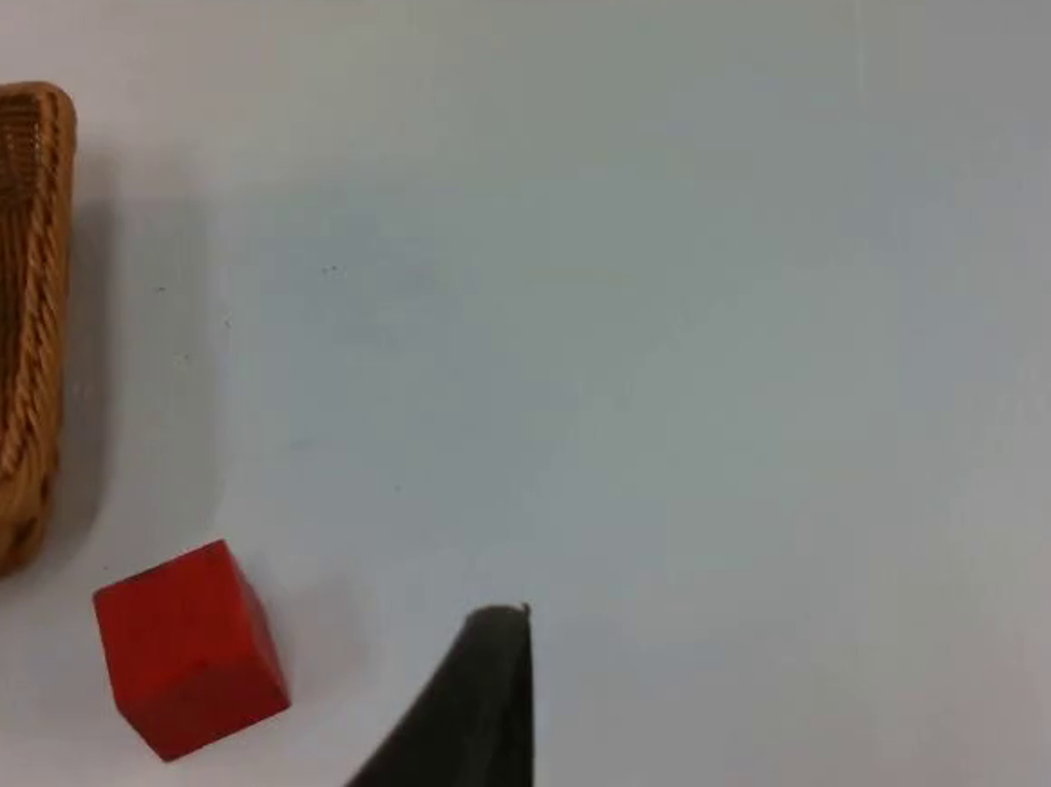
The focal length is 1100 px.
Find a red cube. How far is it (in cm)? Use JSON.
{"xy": [194, 673], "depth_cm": 38.0}
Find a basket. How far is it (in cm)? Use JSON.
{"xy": [38, 118], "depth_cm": 57.7}
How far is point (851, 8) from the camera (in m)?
0.697
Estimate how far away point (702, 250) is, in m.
0.564
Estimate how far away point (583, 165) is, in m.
0.614
